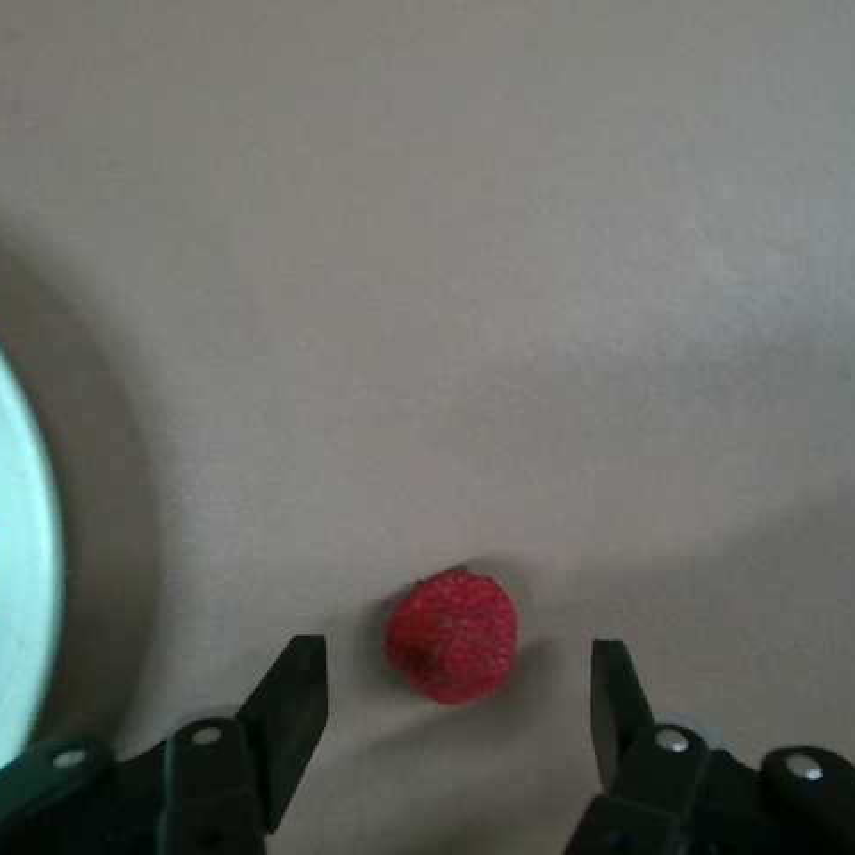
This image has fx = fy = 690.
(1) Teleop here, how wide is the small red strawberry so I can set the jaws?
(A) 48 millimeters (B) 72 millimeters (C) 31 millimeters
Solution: C
